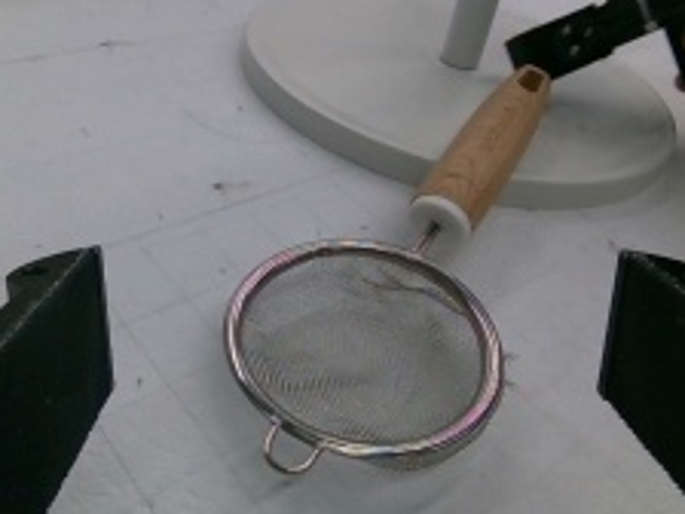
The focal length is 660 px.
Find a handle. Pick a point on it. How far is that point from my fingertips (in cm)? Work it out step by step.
Where the fingertips would meet: at (353, 294), depth ≈ 11.2 cm
Handle: at (466, 178), depth ≈ 21.4 cm
Ahead = object depth - fingertip depth = 21.4 - 11.2 = 10.2 cm
Right of the fingertips ≈ 4.6 cm
Down from the fingertips ≈ -3.1 cm
Total distance = √(ahead² + right² + down²) = √(10.2² + 4.6² + (-3.1)²) = 11.6 cm
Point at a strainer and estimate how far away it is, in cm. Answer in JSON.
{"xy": [362, 341], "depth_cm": 18.7}
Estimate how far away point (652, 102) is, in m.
0.329
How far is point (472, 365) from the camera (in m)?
0.185
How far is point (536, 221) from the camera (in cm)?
25.0
